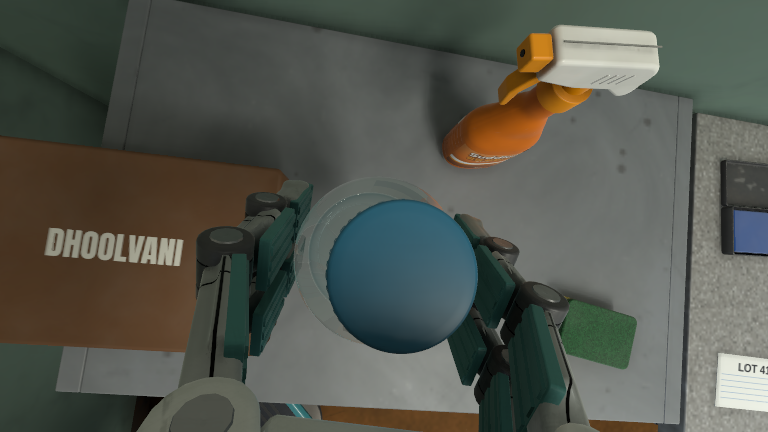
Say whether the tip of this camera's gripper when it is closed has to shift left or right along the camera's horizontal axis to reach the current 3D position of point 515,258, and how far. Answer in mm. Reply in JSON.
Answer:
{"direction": "right", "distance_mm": 56}

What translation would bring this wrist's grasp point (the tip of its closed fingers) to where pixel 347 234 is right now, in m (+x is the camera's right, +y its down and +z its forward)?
(-0.005, -0.015, -0.072)

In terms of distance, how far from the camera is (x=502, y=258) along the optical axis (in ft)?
0.389

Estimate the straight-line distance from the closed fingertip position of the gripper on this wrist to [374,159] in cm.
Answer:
25.6

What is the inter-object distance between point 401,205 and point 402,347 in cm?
3.4

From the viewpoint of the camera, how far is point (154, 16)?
366mm

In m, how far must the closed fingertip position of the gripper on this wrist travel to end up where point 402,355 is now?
0.274

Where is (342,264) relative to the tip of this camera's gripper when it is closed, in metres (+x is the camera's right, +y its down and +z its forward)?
(-0.006, -0.008, -0.073)

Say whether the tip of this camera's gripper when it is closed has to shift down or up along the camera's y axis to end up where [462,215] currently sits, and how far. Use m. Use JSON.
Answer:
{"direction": "up", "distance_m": 0.020}

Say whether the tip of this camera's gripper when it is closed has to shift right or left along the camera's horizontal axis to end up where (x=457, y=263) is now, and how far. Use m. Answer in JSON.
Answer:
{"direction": "right", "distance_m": 0.022}

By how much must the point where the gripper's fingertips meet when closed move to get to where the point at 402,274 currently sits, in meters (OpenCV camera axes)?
(0.008, -0.005, -0.071)

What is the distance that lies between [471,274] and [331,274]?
3.4 centimetres

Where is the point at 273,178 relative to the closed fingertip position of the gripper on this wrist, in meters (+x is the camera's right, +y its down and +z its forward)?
(-0.098, -0.054, 0.142)

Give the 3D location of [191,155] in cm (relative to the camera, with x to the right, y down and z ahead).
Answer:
(-22.1, -7.0, 36.2)

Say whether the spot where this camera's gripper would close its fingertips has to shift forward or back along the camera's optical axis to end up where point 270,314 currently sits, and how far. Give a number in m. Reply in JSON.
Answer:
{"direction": "back", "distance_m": 0.036}

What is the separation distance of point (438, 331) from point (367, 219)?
0.106 feet

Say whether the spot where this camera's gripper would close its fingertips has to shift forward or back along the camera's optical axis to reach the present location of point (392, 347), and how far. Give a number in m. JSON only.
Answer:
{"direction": "back", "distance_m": 0.073}

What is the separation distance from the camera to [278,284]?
120 mm

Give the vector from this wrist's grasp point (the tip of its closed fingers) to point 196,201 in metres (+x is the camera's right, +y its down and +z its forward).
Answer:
(-0.163, -0.032, 0.132)

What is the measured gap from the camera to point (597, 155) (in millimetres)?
426
